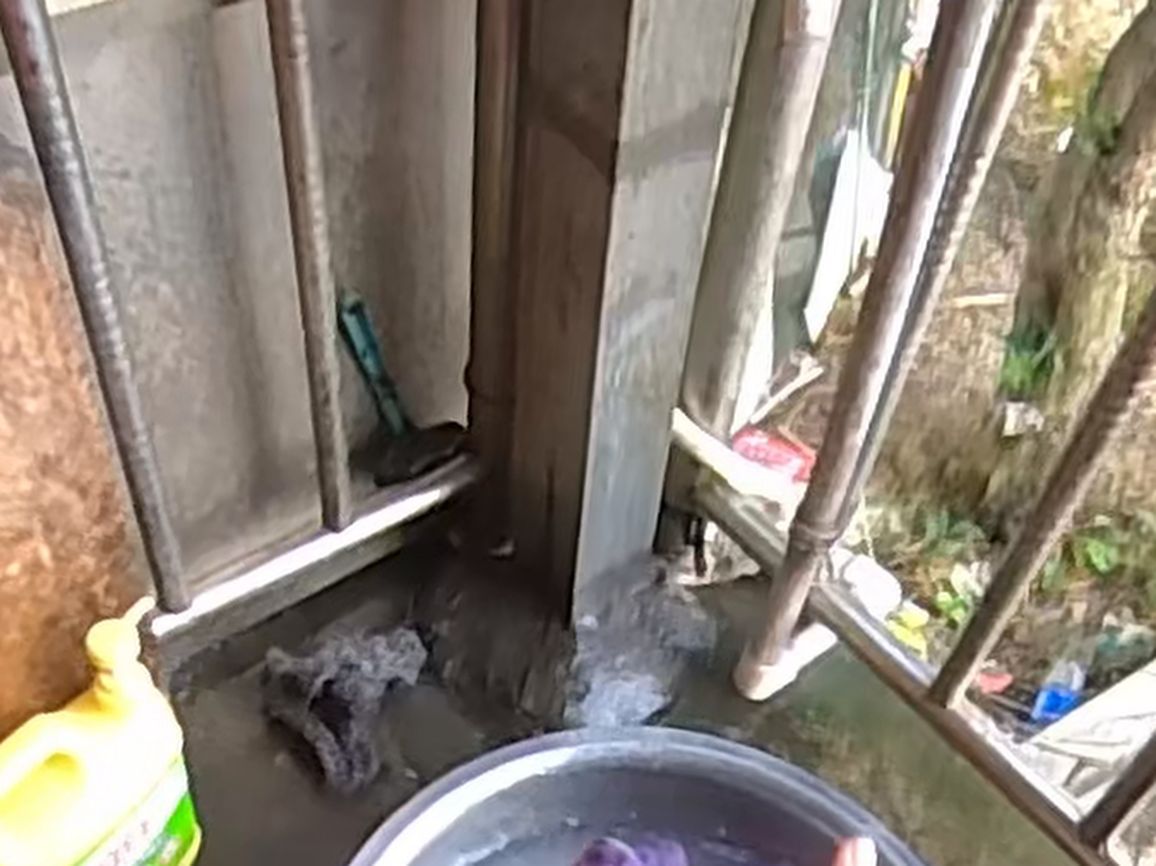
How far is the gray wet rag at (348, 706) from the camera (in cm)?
99.1
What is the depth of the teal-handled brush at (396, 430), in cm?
96.1
